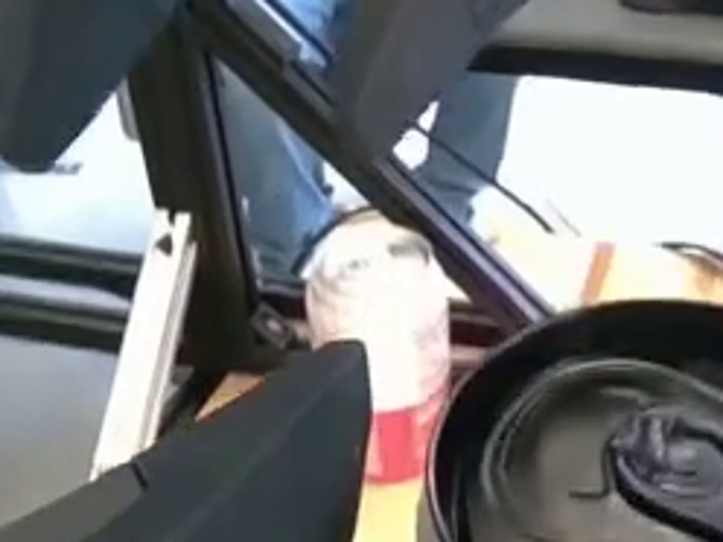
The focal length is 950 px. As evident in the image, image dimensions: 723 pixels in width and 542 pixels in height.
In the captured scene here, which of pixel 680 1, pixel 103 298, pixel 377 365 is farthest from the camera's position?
pixel 680 1

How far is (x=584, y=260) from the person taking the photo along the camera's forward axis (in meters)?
0.64

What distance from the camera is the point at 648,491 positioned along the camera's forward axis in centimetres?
10.4

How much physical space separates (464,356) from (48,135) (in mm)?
385

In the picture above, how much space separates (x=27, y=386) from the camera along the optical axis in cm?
188.5

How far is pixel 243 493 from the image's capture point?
7.8cm

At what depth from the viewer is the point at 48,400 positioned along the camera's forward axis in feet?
6.06

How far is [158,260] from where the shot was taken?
0.53 meters

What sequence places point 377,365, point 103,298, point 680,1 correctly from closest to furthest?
1. point 377,365
2. point 103,298
3. point 680,1

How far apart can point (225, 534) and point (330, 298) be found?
36.5cm

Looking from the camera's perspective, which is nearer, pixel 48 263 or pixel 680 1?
pixel 48 263

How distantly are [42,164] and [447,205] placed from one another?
1.021 feet

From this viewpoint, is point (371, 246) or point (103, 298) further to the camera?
point (103, 298)

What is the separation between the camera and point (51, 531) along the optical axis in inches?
2.80

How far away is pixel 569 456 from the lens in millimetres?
110

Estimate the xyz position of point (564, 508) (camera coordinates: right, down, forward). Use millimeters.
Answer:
(23, 27, 106)

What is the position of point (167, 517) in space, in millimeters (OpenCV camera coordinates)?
(-13, 17, 72)

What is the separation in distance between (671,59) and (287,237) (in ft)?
1.32

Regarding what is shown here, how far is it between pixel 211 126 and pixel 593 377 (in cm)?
40.1

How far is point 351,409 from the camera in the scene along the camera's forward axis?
0.331 feet

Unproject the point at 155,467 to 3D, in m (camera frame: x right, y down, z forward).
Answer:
(-0.015, 0.015, 0.080)

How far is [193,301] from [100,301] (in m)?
0.10

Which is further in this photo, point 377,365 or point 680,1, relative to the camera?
point 680,1
